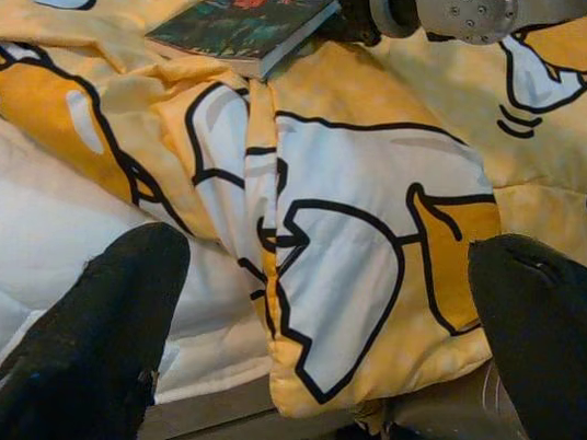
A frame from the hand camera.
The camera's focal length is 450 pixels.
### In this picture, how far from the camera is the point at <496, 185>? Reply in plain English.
Seen from the camera, the point at <496, 185> lies at a depth of 363 mm.

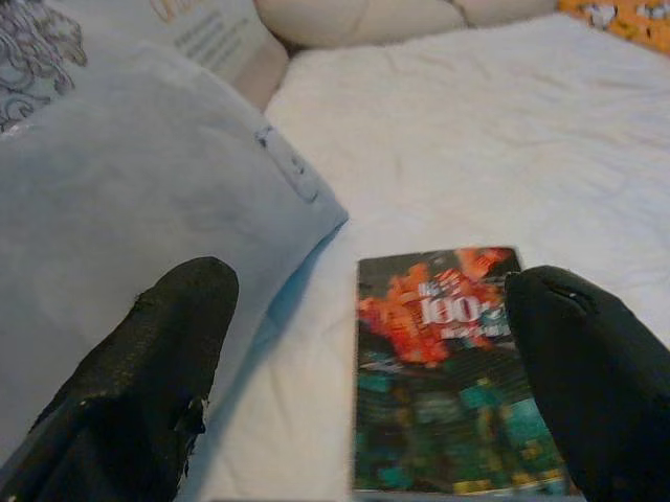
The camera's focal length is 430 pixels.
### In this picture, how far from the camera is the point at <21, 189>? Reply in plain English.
Seen from the camera, the point at <21, 189> lies at a depth of 216 mm.

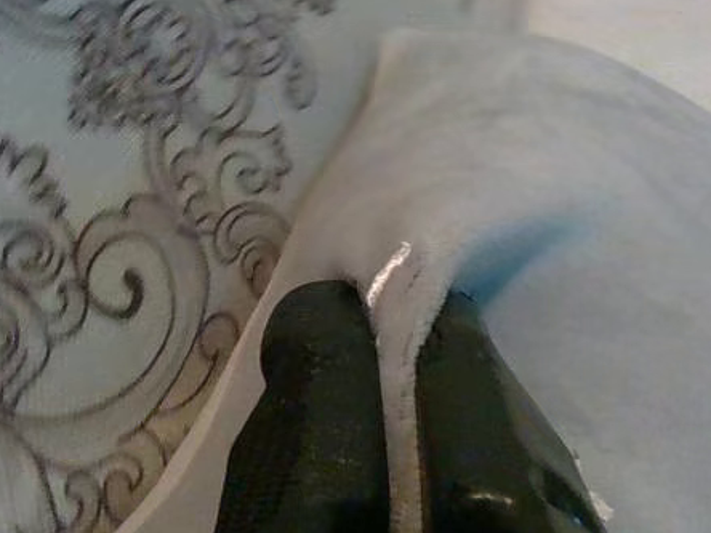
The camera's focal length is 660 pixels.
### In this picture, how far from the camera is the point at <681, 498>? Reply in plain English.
Seen from the camera, the point at <681, 498> lies at a depth of 97 mm.

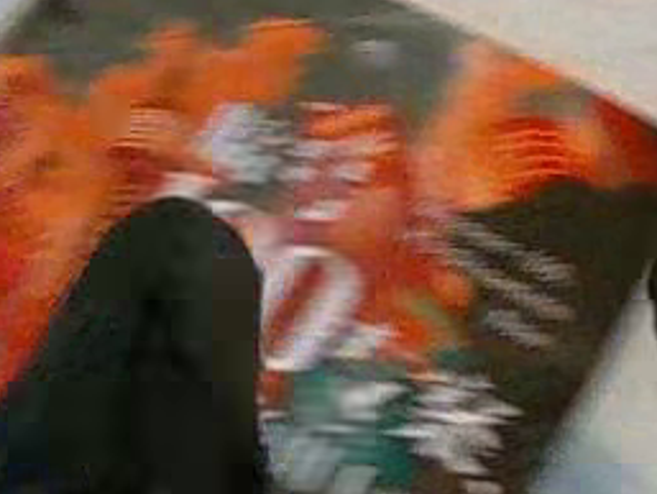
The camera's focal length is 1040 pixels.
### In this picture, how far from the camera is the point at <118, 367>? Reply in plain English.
Seen from the camera, the point at <118, 367> lies at a depth of 71 mm.

